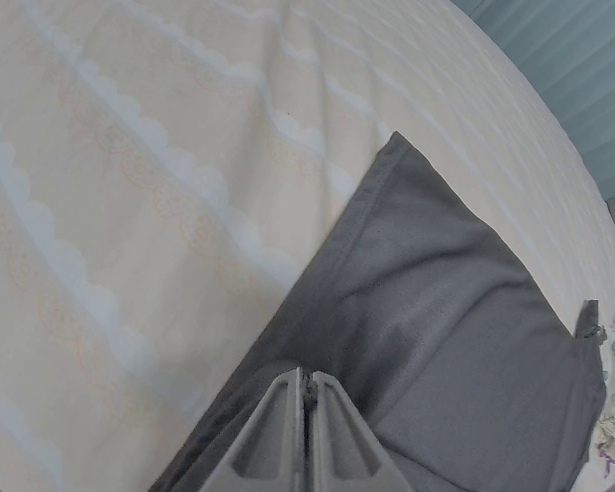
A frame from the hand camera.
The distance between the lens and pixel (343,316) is 13 cm.
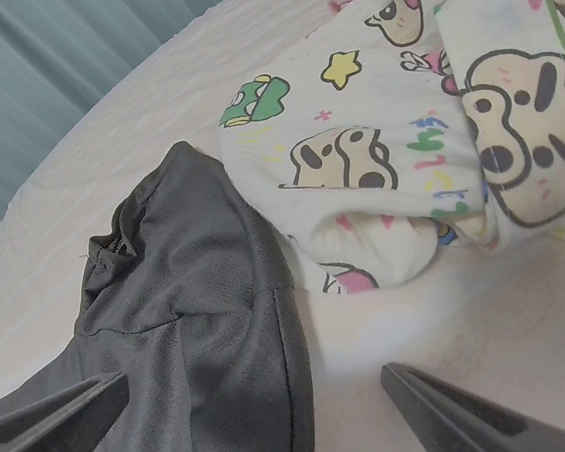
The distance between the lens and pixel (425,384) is 7 cm.
